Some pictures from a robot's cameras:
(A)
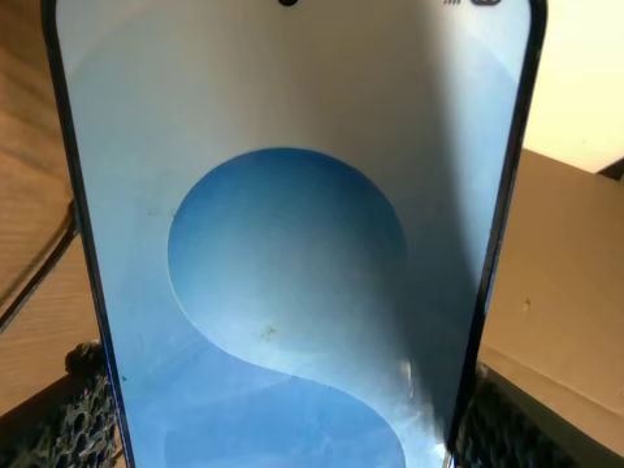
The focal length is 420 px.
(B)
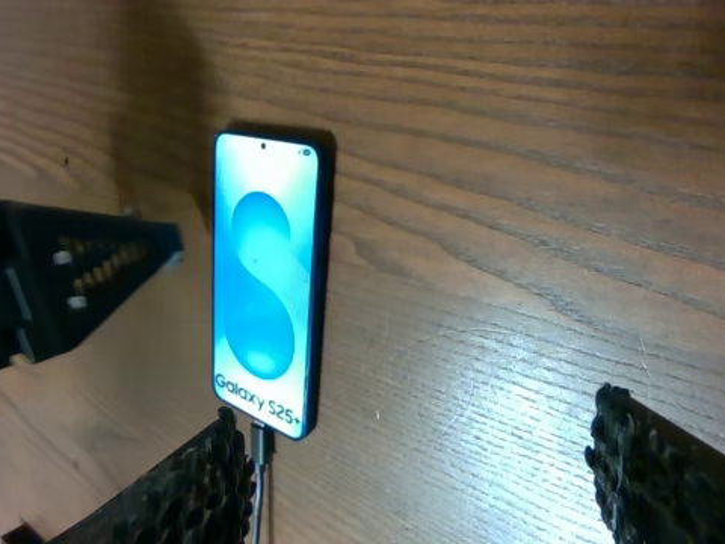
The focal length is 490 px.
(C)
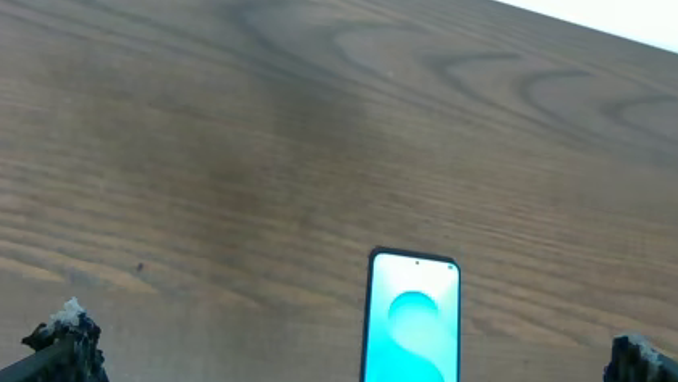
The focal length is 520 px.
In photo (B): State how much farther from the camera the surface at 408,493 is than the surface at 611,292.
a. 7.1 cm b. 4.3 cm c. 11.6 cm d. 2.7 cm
a. 7.1 cm
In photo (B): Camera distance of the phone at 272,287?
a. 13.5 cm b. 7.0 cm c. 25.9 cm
c. 25.9 cm
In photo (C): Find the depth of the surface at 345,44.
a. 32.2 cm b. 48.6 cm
b. 48.6 cm
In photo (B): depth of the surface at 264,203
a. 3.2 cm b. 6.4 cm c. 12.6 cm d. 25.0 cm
d. 25.0 cm
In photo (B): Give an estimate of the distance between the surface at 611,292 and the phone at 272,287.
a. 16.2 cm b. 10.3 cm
a. 16.2 cm
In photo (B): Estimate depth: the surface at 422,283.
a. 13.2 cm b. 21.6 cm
b. 21.6 cm
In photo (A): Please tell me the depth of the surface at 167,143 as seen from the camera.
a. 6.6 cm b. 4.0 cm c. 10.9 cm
a. 6.6 cm
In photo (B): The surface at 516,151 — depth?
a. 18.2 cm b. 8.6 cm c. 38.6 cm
a. 18.2 cm
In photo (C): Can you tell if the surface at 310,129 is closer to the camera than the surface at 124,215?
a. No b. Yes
a. No
